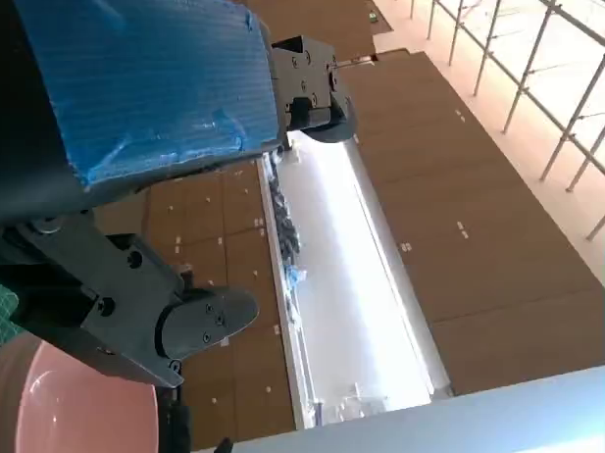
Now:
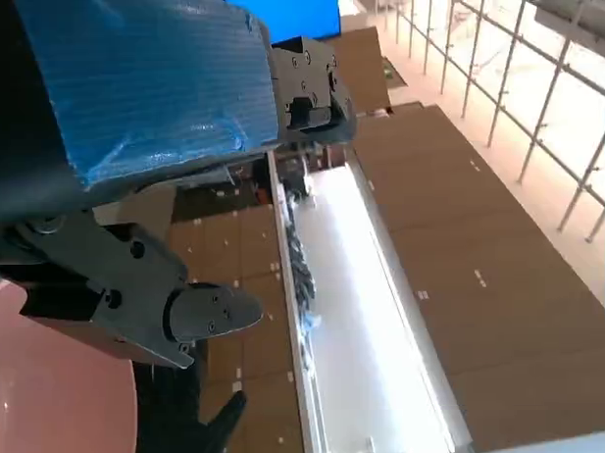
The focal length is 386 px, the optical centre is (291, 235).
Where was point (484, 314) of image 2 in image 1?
[466, 264]
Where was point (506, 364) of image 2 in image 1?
[485, 311]
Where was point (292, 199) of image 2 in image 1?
[275, 153]
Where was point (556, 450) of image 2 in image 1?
[527, 389]
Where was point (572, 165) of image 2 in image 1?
[557, 114]
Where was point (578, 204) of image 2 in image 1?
[560, 154]
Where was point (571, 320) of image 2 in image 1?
[548, 267]
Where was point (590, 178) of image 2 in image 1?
[574, 127]
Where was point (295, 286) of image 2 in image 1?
[280, 242]
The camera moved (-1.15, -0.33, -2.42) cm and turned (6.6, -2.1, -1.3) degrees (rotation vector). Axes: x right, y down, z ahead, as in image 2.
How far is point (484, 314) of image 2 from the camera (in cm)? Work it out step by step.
In image 1: (466, 264)
Lens distortion: small
Without the rotation = (466, 264) rotated by (-6.6, 2.1, 1.3) degrees = (485, 315)
Disparity in x = 485 - 484 = 1 px, too small to triangulate
Depth ≈ 211.4 cm
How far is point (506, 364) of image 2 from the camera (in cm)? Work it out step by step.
In image 1: (485, 311)
Lens distortion: small
Without the rotation = (485, 311) rotated by (-6.6, 2.1, 1.3) degrees = (507, 365)
Disparity in x = 507 - 506 = 1 px, too small to triangulate
Depth ≈ 189.0 cm
